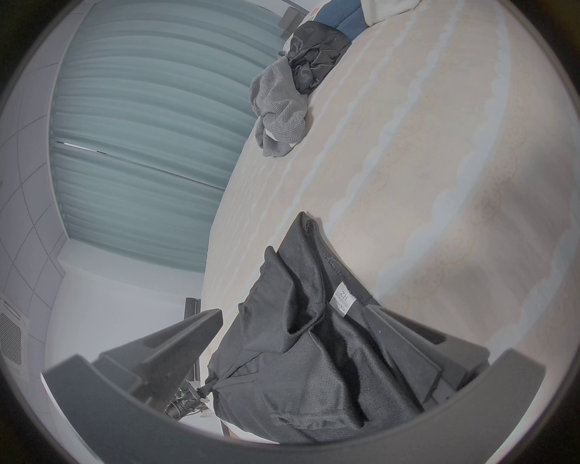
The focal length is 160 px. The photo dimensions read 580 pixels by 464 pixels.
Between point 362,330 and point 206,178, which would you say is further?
point 206,178

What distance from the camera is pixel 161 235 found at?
166.1cm

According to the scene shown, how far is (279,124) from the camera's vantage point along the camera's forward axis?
234mm

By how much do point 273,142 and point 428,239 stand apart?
0.328 m

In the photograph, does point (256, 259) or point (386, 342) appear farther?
point (256, 259)

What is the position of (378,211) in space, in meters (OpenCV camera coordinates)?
(0.070, -0.016, 0.112)

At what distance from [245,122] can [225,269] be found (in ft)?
4.244

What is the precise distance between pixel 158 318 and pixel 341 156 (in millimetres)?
2710

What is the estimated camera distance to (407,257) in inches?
3.40

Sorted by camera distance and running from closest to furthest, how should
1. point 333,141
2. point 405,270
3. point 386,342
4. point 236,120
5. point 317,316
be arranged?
point 386,342, point 405,270, point 317,316, point 333,141, point 236,120

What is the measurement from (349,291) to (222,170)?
5.298 ft

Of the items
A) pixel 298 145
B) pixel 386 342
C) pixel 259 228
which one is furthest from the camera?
pixel 259 228

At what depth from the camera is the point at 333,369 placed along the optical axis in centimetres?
9.0

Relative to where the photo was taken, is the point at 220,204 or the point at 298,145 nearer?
the point at 298,145

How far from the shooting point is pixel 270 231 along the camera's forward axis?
0.261 metres

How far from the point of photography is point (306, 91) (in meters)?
0.276

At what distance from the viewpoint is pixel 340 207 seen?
0.148 metres

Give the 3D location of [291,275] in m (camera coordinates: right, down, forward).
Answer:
(0.002, 0.049, 0.173)

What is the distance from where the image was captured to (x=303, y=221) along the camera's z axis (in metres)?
0.173

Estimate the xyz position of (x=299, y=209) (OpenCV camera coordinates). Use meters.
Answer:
(0.014, -0.031, 0.206)

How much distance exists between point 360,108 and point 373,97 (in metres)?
0.020

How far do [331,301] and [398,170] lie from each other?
0.119m

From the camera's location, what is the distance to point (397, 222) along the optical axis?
97 mm
